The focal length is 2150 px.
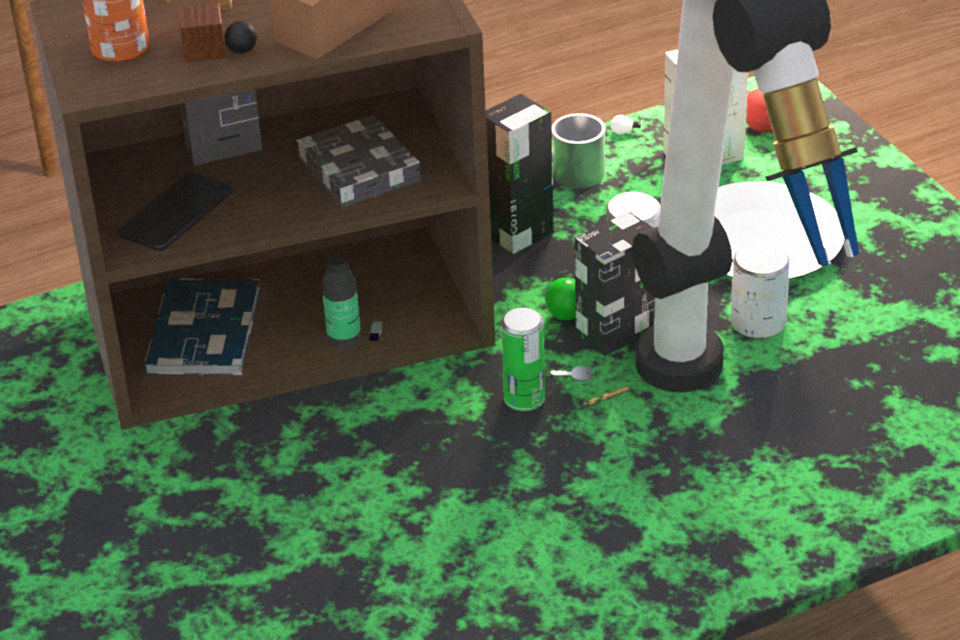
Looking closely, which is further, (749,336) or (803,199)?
(749,336)

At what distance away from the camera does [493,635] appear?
2462 millimetres

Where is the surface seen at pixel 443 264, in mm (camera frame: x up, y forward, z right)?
(77, 2990, -51)

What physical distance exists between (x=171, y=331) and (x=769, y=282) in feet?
2.601

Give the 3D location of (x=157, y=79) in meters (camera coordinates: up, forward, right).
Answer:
(0.281, 2.518, -0.377)

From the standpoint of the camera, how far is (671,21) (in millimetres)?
4737

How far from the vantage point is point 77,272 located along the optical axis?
13.437ft

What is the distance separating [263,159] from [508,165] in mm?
351

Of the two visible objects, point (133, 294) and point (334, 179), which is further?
point (133, 294)

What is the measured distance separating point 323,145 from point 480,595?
24.86 inches

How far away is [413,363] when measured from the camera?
2.849 meters

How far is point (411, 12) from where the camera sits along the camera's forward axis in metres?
2.617

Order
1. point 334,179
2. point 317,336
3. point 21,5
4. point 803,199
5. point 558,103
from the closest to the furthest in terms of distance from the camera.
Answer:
point 803,199
point 334,179
point 317,336
point 21,5
point 558,103

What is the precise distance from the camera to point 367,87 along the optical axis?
9.490ft

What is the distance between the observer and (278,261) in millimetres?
3009

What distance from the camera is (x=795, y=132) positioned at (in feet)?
7.607

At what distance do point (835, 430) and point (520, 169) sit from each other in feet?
1.887
